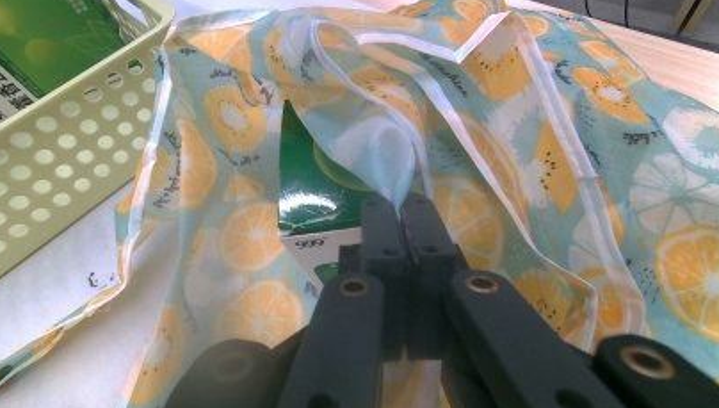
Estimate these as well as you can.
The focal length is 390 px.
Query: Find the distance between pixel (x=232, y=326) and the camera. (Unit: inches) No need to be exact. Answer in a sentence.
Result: The camera is separated from pixel (x=232, y=326) by 8 in.
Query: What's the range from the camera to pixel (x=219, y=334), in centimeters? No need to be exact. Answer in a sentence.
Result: The camera sees pixel (x=219, y=334) at a depth of 20 cm.
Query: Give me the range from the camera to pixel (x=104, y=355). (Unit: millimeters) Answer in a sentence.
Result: The estimated depth of pixel (x=104, y=355) from the camera is 209 mm.
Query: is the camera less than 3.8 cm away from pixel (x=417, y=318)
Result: no
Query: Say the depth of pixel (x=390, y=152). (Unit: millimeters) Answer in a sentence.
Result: The camera sees pixel (x=390, y=152) at a depth of 134 mm.
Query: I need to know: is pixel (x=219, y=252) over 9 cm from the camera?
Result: yes
